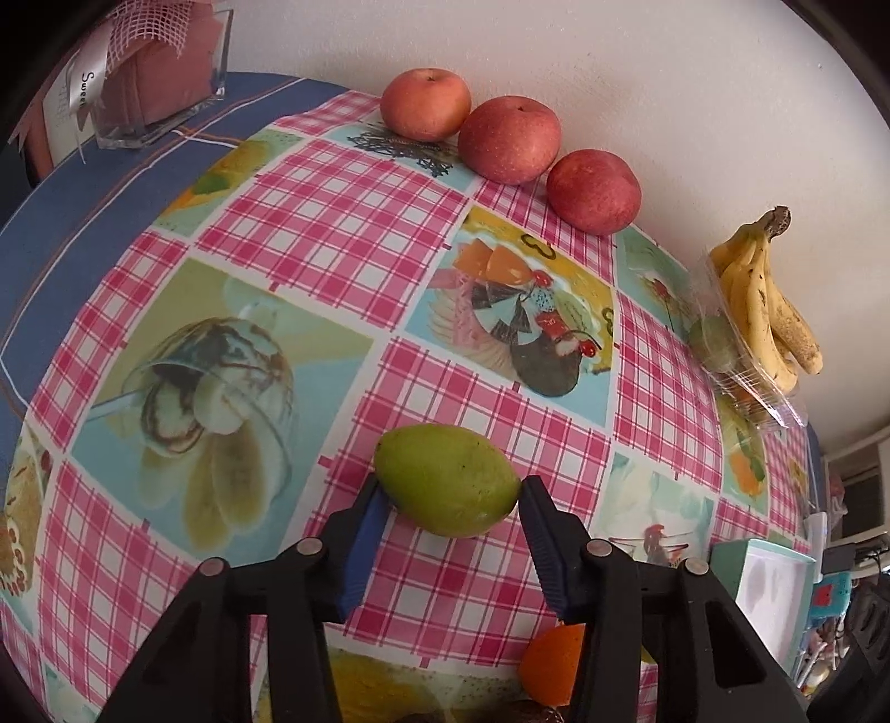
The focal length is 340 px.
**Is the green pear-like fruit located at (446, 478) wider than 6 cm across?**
No.

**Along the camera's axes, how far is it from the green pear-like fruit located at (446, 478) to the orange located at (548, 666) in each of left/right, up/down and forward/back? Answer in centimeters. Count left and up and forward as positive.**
(-3.9, -8.0, -0.2)

